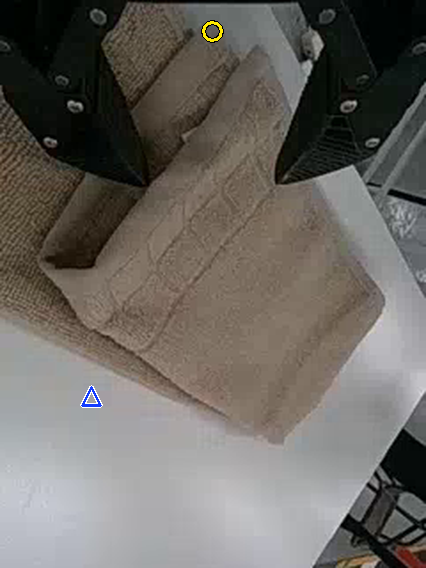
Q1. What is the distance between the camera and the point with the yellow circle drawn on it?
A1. About 0.210 meters.

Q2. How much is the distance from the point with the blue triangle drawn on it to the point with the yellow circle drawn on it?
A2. About 0.216 meters.

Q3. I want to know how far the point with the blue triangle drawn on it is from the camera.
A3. About 0.237 meters.

